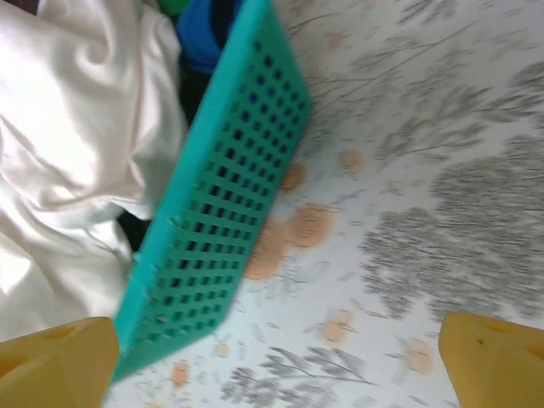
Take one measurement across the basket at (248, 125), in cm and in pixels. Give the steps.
Real size ≈ 18.2 cm
Edges: (148, 364), (285, 34)
Size in pixels = √((285 - 148)² + (364 - 34)²) = 357 px
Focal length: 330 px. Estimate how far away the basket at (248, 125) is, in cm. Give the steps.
Distance = focal length · real size / size in pixels = 330 · 18.2 / 357 = 16.8 cm
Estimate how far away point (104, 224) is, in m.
0.170
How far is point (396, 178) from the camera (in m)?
0.194
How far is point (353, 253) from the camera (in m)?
0.198
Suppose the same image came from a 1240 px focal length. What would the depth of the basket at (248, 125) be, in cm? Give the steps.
Distance = focal length · real size / size in pixels = 1240 · 18.2 / 357 = 63.2 cm
